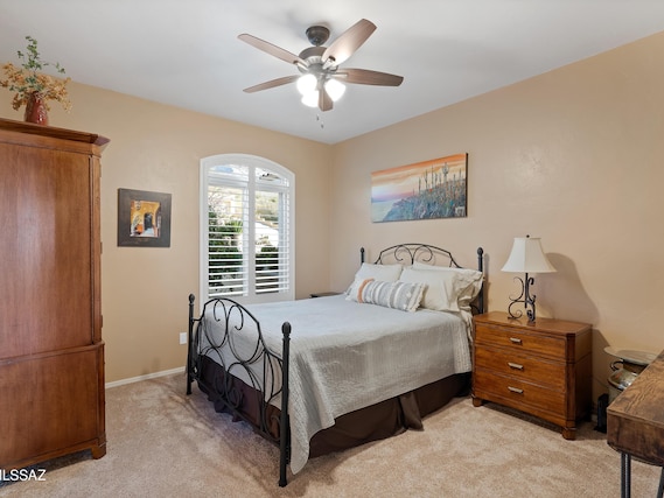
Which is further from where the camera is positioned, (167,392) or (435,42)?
(167,392)

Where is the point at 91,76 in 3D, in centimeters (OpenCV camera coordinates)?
(-211, -151, 315)

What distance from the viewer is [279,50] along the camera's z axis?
2.22 metres

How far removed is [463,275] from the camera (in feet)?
11.7

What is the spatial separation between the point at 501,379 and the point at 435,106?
2.74m

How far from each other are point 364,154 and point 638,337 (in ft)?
11.0

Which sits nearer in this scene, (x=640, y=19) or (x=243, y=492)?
(x=243, y=492)

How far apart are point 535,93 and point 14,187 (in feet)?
12.9

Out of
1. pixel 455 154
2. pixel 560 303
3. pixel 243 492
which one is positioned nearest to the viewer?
pixel 243 492

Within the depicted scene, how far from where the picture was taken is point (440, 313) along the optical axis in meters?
3.32

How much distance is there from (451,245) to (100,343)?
3.26 m

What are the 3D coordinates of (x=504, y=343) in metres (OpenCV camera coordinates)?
(1.36, 0.75, 2.98)

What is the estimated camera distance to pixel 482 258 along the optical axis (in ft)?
12.1

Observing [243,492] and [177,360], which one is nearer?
[243,492]

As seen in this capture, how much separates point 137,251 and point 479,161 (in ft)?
11.6

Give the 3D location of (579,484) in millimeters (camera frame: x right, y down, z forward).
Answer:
(1377, 1315, 2117)

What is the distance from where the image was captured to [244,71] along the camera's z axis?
10.2ft

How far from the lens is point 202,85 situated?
133 inches

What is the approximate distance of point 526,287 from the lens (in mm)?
3207

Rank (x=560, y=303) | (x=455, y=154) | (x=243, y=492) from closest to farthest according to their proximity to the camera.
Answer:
(x=243, y=492)
(x=560, y=303)
(x=455, y=154)

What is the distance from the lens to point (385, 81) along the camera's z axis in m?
2.54

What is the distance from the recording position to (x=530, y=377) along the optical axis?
2.83 m

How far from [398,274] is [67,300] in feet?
9.53
